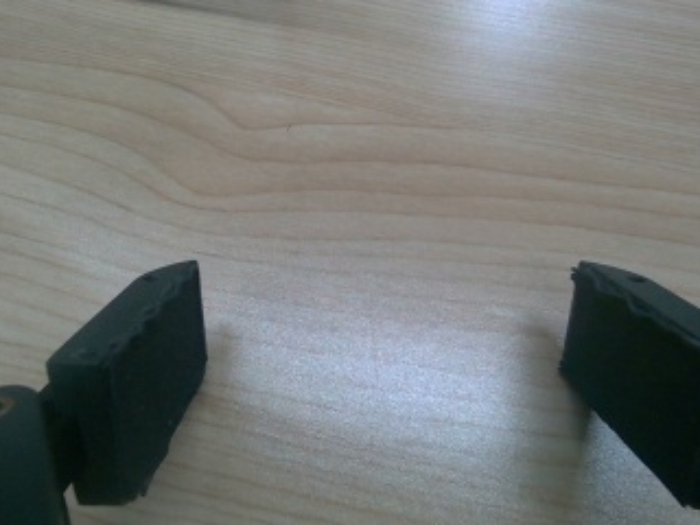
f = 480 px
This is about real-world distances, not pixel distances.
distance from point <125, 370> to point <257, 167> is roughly 3.2 in
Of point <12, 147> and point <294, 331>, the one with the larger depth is point <12, 147>.
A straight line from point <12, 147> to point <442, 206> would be 4.8 in long.
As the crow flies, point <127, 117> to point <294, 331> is 3.3 in.
